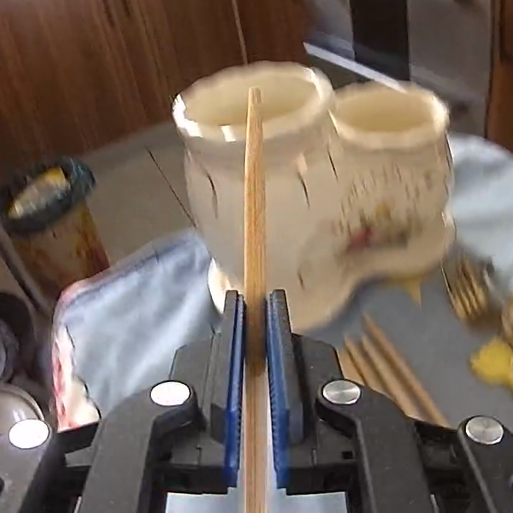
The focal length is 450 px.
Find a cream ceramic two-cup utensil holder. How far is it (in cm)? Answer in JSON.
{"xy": [316, 186], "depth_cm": 22.3}
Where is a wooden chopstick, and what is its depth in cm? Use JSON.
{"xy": [255, 186], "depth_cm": 14.6}
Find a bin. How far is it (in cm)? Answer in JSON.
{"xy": [51, 216], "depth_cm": 92.1}
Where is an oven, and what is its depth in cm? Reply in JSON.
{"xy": [405, 9], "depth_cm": 77.1}
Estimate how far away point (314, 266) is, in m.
0.247
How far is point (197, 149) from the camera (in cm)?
21.9
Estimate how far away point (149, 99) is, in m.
1.536
